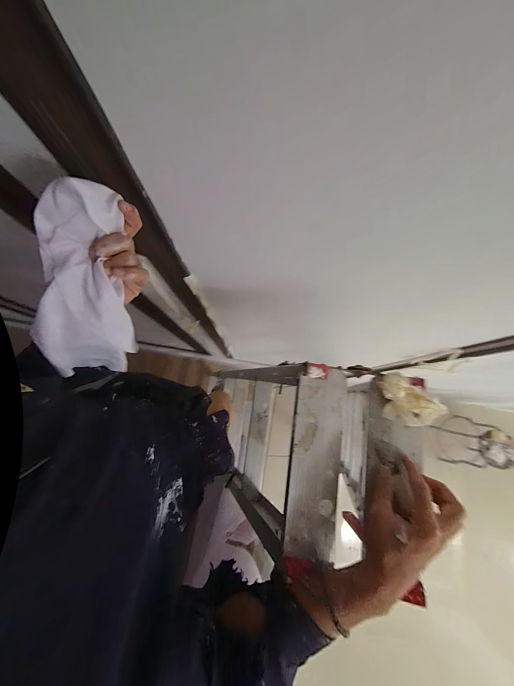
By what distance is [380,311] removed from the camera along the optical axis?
26.79 inches

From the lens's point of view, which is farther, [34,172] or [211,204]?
[211,204]

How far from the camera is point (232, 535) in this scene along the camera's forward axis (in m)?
0.704

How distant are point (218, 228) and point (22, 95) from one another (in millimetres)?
318

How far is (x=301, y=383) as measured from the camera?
37.1 centimetres

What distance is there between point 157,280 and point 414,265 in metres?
0.639

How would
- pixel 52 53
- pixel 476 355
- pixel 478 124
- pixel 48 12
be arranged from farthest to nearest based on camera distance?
pixel 476 355
pixel 478 124
pixel 52 53
pixel 48 12

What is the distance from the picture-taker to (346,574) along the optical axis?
29.5 centimetres

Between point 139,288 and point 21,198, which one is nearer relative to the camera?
point 139,288

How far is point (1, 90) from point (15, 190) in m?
0.189

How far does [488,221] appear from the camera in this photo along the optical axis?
462 mm

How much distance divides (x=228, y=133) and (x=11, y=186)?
1.146 ft

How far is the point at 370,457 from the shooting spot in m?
0.355

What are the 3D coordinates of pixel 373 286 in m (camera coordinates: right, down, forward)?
(0.316, -0.153, 0.628)

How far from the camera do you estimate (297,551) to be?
13.00 inches

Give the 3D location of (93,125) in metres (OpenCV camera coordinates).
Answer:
(-0.185, -0.246, 0.261)

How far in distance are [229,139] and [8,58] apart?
22.6 cm

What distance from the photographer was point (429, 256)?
0.538m

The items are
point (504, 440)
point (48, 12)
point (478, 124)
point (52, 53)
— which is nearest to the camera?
point (48, 12)

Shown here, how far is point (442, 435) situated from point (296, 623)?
2486 millimetres

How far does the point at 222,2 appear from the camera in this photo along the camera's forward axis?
184 millimetres

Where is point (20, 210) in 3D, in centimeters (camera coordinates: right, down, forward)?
(-41.8, -23.5, 40.8)
